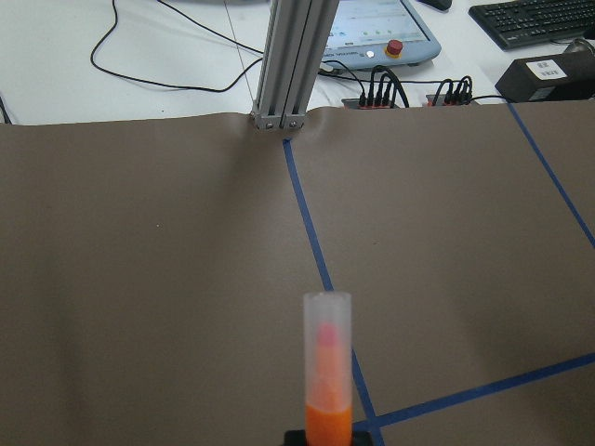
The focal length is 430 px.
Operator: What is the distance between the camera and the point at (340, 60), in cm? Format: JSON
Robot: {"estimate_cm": 79.7}
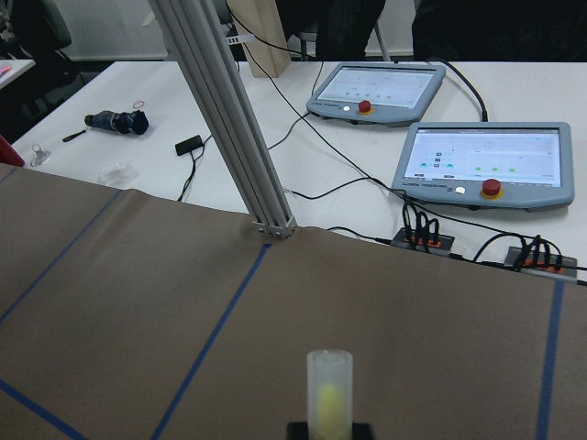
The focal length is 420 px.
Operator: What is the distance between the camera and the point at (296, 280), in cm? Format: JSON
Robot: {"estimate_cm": 61.6}
